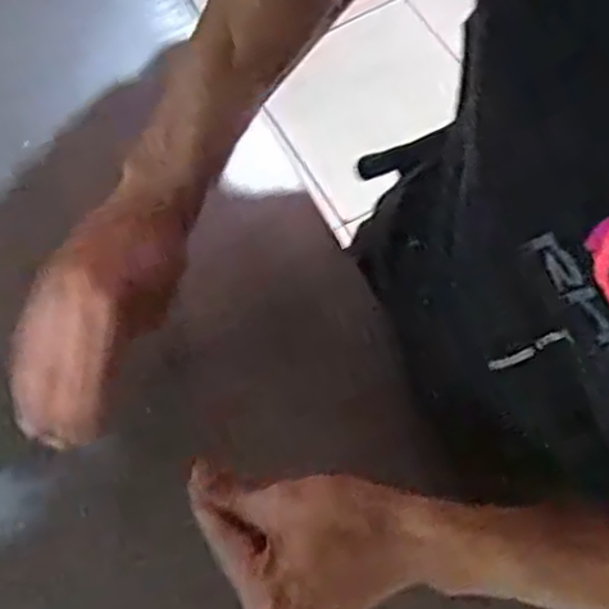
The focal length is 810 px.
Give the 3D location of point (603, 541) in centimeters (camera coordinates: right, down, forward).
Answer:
(13.4, 10.6, 39.3)

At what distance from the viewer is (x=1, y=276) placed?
0.58 m

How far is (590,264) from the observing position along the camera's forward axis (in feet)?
0.92

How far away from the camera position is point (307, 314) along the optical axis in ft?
1.84

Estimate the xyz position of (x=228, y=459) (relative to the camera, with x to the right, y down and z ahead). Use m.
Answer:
(-0.050, 0.099, 0.529)

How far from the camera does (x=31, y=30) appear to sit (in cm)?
65.4

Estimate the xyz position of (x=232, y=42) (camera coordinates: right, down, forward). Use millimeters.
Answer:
(-40, -145, 433)

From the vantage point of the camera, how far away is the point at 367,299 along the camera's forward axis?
1.844ft

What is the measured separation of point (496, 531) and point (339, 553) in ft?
0.25

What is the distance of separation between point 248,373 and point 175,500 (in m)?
0.09

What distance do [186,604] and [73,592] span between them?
0.07 m

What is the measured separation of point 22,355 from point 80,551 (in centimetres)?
14.3

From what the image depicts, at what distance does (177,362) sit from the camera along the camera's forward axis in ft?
1.78

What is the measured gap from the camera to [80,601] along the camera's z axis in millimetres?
501

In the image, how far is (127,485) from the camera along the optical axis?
1.712ft

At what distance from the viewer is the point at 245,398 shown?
541 millimetres
